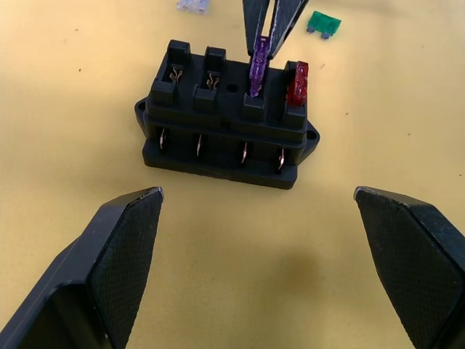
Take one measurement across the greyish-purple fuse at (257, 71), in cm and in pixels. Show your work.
Actual size ≈ 2.2 cm
Endpoints: (253, 97), (263, 36)
Size in the image = √((263 − 253)² + (97 − 36)²) = 62 px
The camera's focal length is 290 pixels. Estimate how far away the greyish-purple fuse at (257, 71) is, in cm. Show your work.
Depth = focal length × actual size ÷ size in the image = 290 × 2.2 ÷ 62 = 10.3 cm
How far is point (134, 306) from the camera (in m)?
0.075
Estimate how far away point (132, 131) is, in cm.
14.0
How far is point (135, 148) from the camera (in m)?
0.135
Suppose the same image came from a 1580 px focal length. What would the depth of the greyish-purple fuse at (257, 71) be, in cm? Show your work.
Depth = focal length × actual size ÷ size in the image = 1580 × 2.2 ÷ 62 = 56.1 cm
